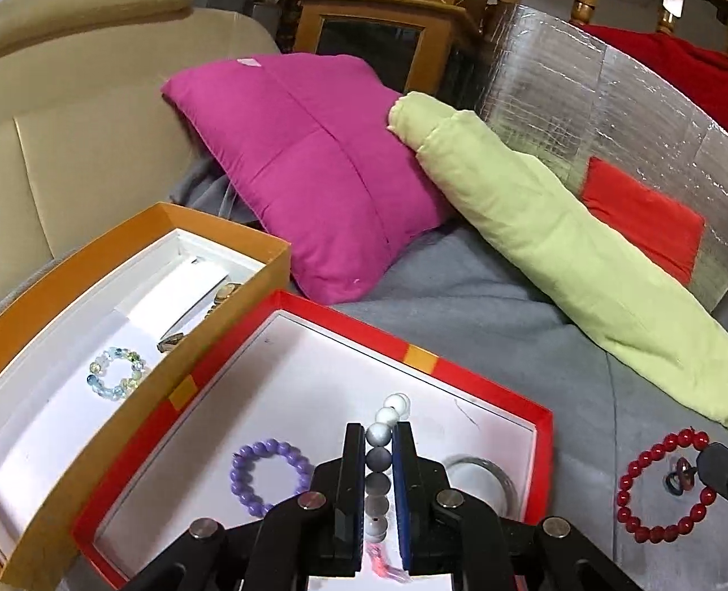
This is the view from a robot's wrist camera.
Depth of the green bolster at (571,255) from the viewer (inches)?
14.9 in
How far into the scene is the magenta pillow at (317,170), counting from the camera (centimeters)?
35.3 cm
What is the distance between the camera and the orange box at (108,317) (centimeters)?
27.2 cm
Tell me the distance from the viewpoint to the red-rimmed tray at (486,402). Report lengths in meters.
0.269 m
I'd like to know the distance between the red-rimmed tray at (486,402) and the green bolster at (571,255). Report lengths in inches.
9.4 in
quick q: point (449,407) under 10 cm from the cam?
Nope
